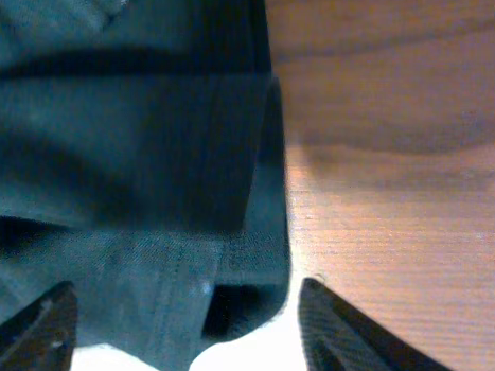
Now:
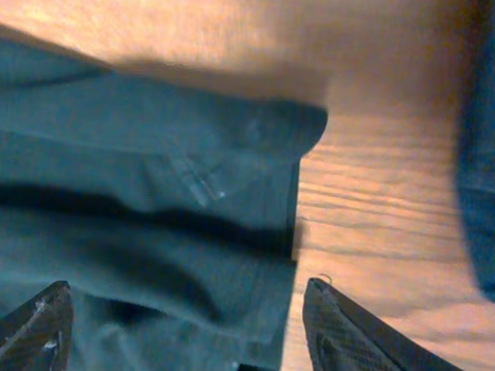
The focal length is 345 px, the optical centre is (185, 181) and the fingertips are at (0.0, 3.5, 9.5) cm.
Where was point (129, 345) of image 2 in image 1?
[22, 282]
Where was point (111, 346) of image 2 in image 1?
out of view
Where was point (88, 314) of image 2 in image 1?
out of view
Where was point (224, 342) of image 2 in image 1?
[182, 254]
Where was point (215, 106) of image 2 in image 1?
out of view
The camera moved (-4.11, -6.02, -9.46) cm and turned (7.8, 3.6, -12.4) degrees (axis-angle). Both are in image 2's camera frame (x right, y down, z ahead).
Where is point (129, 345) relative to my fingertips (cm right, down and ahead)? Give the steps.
Same point in image 1: (22, 282)
Lens distortion: small
Corrected for the turn = (22, 282) rotated by (-7.8, -3.6, 12.4) degrees = (-38, 296)
Shift in x = -38 - 129 = -167 px
Pixels from centre = -38 - 185 = -223 px
Depth = (focal length × move right - pixels from centre × move ahead) / shift = (345 × (-4.11) - (-223) × (-9.46)) / (-167) = (-1417.95 - 2109.58) / (-167) = -3527.53 / (-167) = 21.1 cm
Right of the camera = (x - centre x) × depth / focal length = (129 - 185) × 21.1 / 345 = -3.4 cm
Down from the camera = (y - centre y) × depth / focal length = (345 - 181) × 21.1 / 345 = 10.0 cm
From the fingertips = (right, down, depth) - fingertips = (-3.4, 10.0, 21.1) - (0.0, 3.5, 9.5) = (-3.4, 6.5, 11.6) cm
If I closed now, would that point be between the fingertips? no
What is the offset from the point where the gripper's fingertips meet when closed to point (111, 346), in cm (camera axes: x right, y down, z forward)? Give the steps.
Same point in image 1: out of view, so can't triangulate
Estimated depth ≈ 21.9 cm
Right of the camera = (x - centre x) × depth / focal length = (111 - 185) × 21.9 / 345 = -4.7 cm
Down from the camera = (y - centre y) × depth / focal length = (346 - 181) × 21.9 / 345 = 10.5 cm
From the fingertips = (right, down, depth) - fingertips = (-4.7, 10.5, 21.9) - (0.0, 3.5, 9.5) = (-4.7, 7.0, 12.4) cm
If I closed now, would that point be between the fingertips? no
